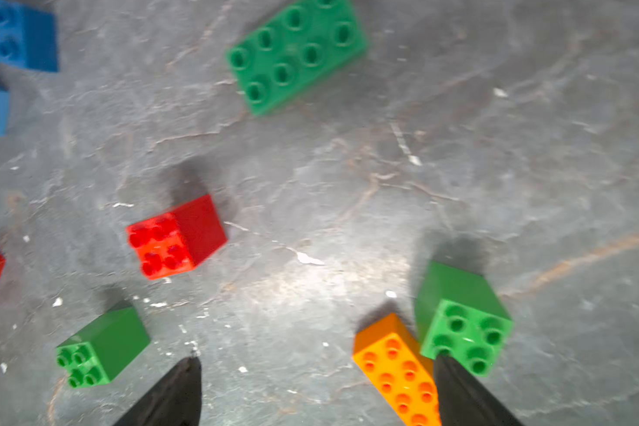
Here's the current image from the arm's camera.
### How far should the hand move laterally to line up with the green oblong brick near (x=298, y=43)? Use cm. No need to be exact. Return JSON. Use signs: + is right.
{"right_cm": -1}

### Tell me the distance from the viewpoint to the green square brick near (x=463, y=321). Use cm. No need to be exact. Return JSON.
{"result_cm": 13}

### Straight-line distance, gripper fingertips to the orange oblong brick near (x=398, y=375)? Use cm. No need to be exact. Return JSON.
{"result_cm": 10}

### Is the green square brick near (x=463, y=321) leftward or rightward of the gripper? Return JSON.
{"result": "right"}

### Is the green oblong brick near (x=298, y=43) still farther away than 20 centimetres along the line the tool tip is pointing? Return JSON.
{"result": false}

